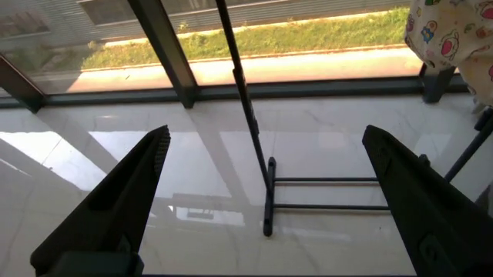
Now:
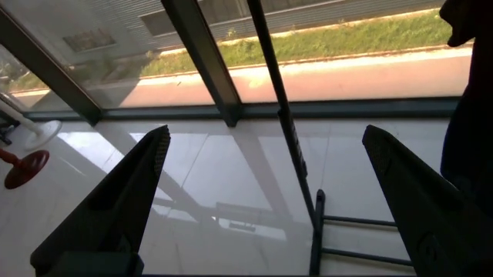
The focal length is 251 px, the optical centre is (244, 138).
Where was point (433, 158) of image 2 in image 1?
hidden
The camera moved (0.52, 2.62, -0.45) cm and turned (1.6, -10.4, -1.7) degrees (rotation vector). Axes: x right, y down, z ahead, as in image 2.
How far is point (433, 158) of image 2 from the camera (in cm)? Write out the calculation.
Match in image 1: hidden, so can't triangulate
Depth by eye ≈ 83.8 cm
